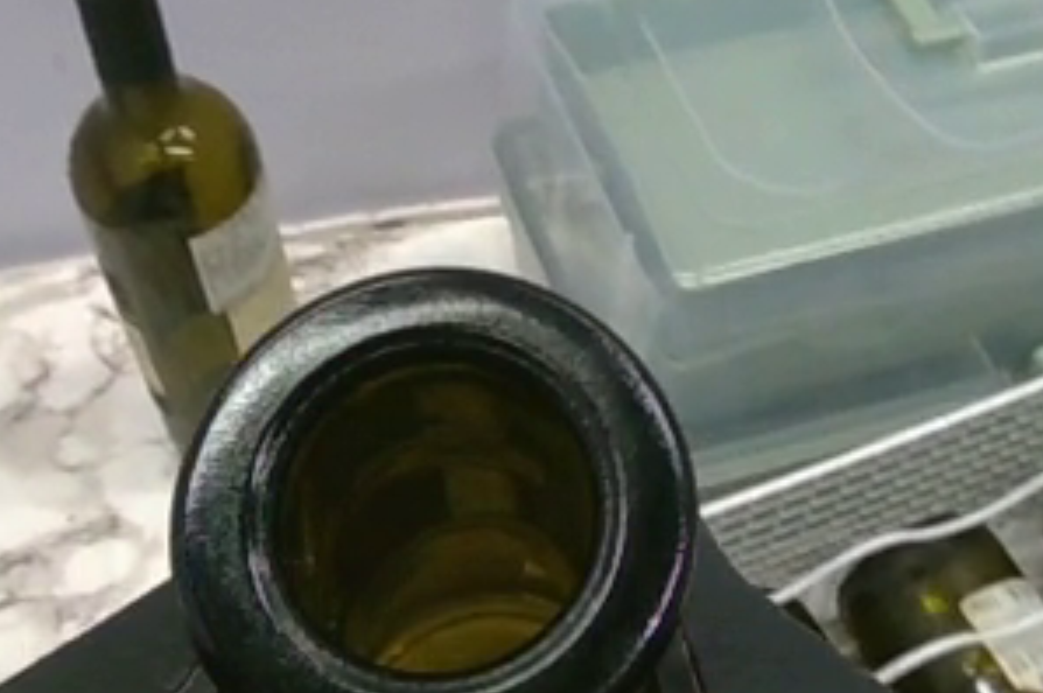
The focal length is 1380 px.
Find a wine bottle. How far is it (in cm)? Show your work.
Location: (166, 166)
Edges: (75, 198), (252, 133)
Size in the image = sqrt((252 - 75)^2 + (198 - 133)^2) = 189 px
Actual size ≈ 7.2 cm
Depth = focal length * actual size / size in the image = 1380 * 7.2 / 189 = 52.6 cm
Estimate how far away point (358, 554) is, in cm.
10.7
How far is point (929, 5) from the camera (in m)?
0.552
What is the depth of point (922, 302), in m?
0.523
